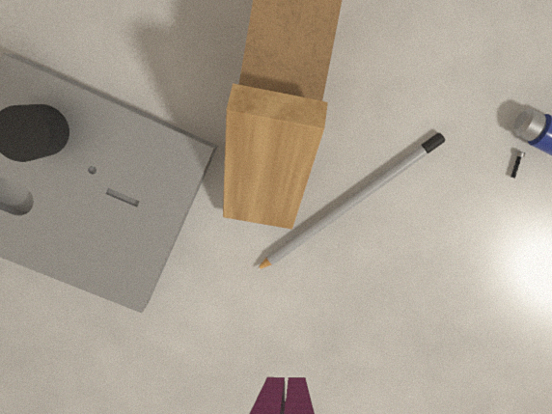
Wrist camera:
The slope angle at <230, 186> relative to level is 51 deg.
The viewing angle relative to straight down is 12 deg.
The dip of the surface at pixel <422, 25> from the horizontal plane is 0 deg.
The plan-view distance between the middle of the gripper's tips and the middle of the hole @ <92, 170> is 12 centimeters.
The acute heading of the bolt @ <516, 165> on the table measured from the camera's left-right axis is 77 deg.
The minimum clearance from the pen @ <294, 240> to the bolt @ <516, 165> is 5 centimeters.
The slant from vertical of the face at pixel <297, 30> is 90 deg.
